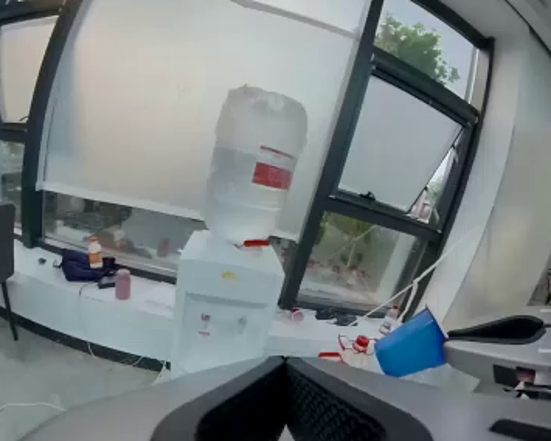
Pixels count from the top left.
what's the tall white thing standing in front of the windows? it's a water dispenser with a big jug on top.
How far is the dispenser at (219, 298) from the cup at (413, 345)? Measured in 3D, the distance from the dispenser at (219, 298) to the cup at (413, 345) is 567 mm.
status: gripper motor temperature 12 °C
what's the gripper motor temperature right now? 12 °c
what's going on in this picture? a robot's wrist or gripper camera looks at a white water dispenser by some large dark-framed windows, with a blue cup off to the right and a few bottles and other things on the ledge.
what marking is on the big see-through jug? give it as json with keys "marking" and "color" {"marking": "label", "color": "red and white"}
